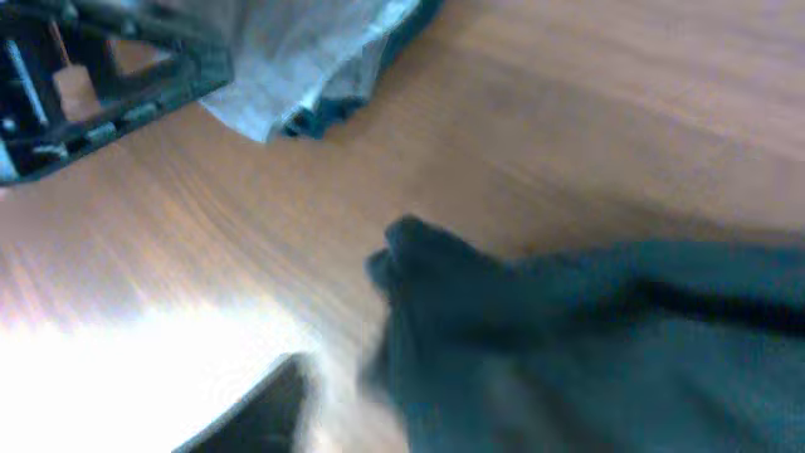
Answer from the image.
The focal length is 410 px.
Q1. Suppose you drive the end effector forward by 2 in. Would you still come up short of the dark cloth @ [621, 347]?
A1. yep

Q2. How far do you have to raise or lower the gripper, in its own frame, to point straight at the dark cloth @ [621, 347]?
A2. down: 4.0 in

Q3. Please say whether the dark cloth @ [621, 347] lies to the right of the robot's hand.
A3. yep

